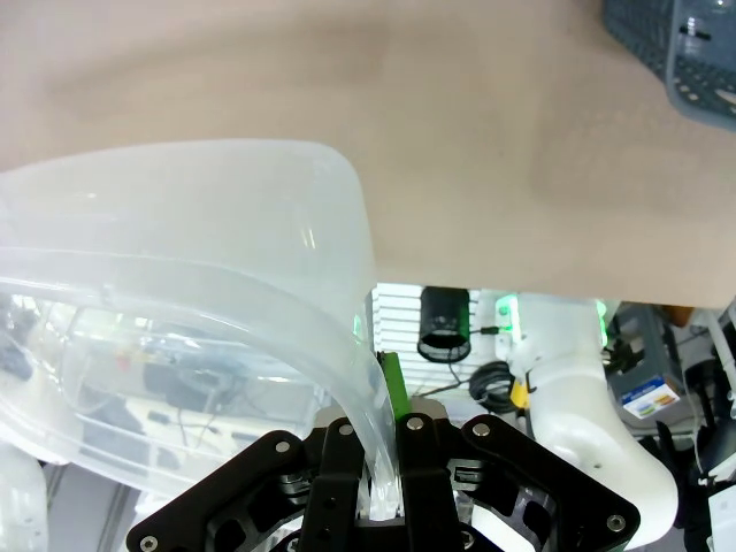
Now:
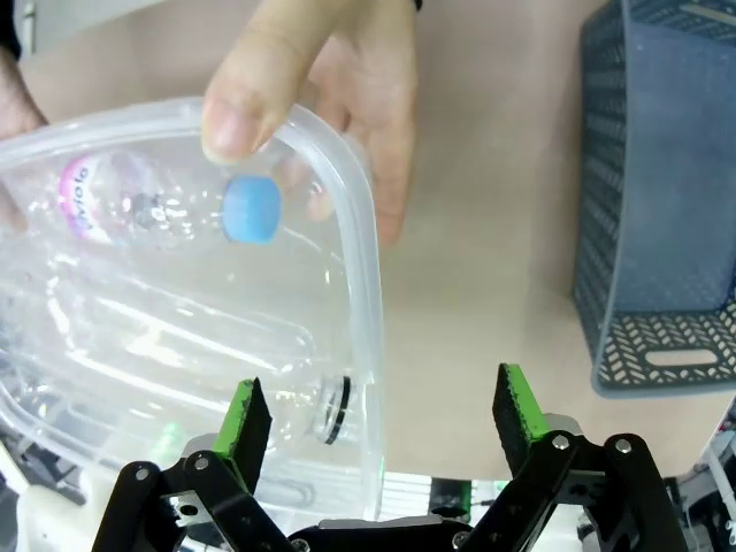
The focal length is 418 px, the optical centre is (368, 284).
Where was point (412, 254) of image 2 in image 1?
out of view
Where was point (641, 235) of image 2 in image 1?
out of view
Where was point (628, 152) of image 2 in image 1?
out of view
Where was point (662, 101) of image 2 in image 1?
out of view
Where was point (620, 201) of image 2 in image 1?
out of view
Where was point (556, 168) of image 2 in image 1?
out of view
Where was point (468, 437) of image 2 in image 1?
[470, 221]
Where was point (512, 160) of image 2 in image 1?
out of view
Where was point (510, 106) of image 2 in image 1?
out of view
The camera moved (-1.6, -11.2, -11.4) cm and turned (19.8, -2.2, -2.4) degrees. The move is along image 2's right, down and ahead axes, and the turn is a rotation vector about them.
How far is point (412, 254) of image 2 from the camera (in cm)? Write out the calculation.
In image 1: out of view, so can't triangulate
Estimated depth ≈ 39.0 cm
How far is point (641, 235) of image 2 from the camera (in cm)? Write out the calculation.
In image 1: out of view, so can't triangulate
Estimated depth ≈ 33.5 cm
